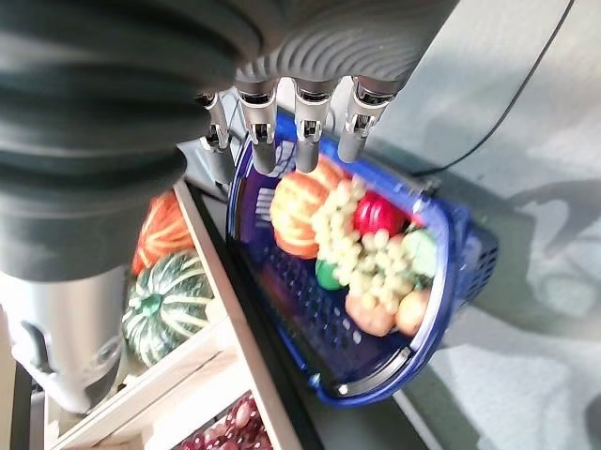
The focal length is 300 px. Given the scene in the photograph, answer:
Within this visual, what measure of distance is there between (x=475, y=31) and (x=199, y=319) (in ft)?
2.500

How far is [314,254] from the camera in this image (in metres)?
0.589

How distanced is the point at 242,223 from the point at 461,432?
634 millimetres

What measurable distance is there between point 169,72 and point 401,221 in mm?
467

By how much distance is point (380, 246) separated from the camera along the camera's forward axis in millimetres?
465

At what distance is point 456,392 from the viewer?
625 millimetres

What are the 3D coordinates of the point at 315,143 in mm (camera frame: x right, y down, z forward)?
(15, -54, 161)

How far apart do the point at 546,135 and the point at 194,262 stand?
2.132ft

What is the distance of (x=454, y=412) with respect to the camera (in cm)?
63.0

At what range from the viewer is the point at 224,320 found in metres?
0.452

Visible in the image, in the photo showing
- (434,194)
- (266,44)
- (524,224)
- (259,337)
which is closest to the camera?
(266,44)

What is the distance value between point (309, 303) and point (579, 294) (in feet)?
1.456

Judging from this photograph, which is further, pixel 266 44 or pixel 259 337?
pixel 259 337

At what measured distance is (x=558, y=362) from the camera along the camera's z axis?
50.7 cm

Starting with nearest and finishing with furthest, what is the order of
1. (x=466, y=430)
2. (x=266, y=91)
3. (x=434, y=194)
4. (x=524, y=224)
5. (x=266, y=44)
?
1. (x=266, y=44)
2. (x=266, y=91)
3. (x=434, y=194)
4. (x=524, y=224)
5. (x=466, y=430)

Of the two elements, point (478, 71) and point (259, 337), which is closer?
point (259, 337)

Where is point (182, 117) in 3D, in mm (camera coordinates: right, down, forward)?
(-20, -24, 56)

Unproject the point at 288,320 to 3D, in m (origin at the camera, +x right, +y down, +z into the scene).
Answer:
(0.003, 0.128, 0.487)

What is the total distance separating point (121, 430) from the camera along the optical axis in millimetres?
529

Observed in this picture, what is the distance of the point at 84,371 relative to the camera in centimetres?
6.6

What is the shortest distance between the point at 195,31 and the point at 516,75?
0.700 meters

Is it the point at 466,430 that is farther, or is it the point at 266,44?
the point at 466,430

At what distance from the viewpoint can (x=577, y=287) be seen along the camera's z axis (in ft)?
1.592
